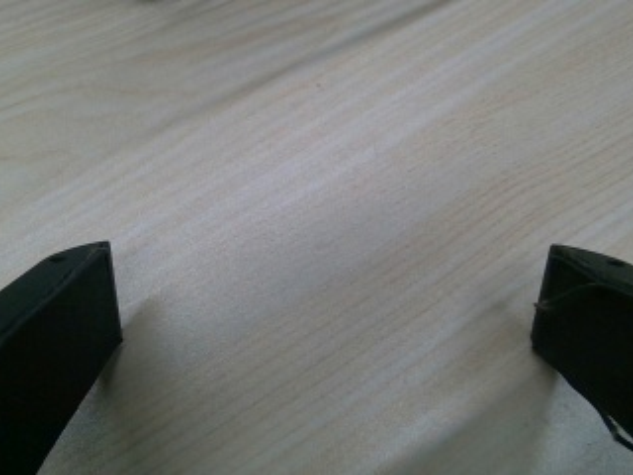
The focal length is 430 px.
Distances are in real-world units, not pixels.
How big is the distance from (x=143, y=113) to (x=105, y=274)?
6.6 cm

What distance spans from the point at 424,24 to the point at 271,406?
0.431ft

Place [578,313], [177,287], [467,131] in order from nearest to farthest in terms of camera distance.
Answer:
[578,313], [177,287], [467,131]

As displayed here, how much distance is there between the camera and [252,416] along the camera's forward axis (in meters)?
0.093

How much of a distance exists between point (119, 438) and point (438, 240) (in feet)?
0.290

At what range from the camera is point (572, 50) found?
14.6 centimetres

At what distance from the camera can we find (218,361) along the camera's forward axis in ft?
0.319

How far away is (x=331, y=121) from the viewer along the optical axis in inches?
5.06

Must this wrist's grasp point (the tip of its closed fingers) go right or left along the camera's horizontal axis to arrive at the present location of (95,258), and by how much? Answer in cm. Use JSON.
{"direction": "left", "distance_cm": 3.8}

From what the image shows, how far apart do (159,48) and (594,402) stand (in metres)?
0.148

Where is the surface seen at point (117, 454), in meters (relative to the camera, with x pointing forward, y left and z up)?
(0.088, 0.042, -0.046)

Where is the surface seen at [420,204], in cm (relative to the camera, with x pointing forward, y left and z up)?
(11.8, -2.8, 0.9)

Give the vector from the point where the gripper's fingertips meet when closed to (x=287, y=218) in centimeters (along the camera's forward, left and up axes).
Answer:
(0.6, 0.5, 0.0)

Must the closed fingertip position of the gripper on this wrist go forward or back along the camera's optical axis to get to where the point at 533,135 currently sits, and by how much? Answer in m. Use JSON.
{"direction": "forward", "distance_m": 0.022}

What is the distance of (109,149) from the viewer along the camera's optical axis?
120 mm

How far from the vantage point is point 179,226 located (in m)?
0.111

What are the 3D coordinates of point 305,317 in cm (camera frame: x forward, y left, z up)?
(10.3, 0.3, -1.9)

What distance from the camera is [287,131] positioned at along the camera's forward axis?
12.6 centimetres

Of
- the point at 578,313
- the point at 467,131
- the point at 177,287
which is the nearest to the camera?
the point at 578,313

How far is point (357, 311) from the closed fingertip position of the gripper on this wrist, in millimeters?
26

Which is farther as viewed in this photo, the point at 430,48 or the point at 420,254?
the point at 430,48

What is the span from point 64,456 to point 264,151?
0.088 meters

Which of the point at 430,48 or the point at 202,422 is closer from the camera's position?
the point at 202,422

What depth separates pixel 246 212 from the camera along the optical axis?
11.4 centimetres

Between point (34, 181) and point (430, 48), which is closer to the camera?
point (34, 181)

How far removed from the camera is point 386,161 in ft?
0.405

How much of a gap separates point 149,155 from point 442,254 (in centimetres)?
8.5
